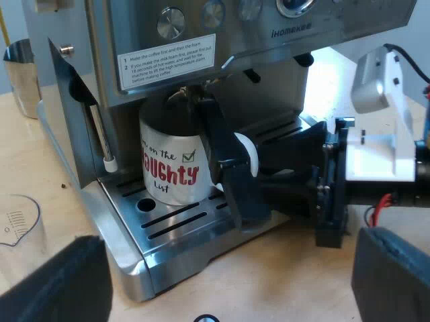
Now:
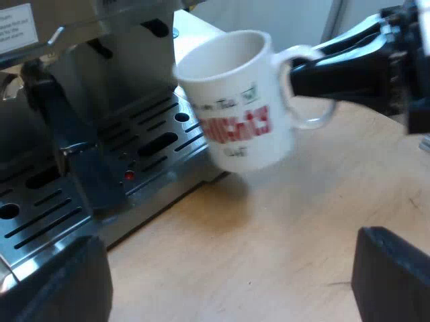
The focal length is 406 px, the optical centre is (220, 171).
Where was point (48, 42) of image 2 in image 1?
[221, 67]
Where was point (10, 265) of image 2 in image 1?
[143, 252]
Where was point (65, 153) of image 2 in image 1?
[221, 165]
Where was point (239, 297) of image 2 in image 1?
out of view
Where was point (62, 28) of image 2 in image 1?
[233, 56]
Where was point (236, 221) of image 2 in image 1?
[345, 253]
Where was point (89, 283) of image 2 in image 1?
on the gripper
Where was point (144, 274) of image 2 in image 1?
[250, 285]
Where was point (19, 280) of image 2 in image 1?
[149, 267]
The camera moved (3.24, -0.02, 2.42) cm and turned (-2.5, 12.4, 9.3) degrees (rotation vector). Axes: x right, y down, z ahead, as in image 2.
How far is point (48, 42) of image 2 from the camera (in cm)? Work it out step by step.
In image 1: (221, 67)
Lens distortion: small
Without the rotation = (221, 67) rotated by (2.5, -12.4, -9.3) degrees = (112, 53)
Disparity in x = 112 - 48 = 64 px
Pixels from centre = 112 - 220 = -108 px
Depth = (focal length * move right - pixels from centre * move ahead) / disparity = (406 * 3.24 - (-108) * 2.42) / 64 = (1315.44 - (-261.36)) / 64 = 1576.8 / 64 = 24.6 cm
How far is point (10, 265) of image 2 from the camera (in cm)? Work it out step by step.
In image 1: (143, 252)
Lens distortion: small
Without the rotation = (143, 252) rotated by (2.5, -12.4, -9.3) degrees = (62, 258)
Disparity in x = 62 - 10 = 52 px
Pixels from centre = 62 - 220 = -158 px
Depth = (focal length * move right - pixels from centre * move ahead) / disparity = (406 * 3.24 - (-158) * 2.42) / 52 = (1315.44 - (-382.36)) / 52 = 1697.8 / 52 = 32.6 cm
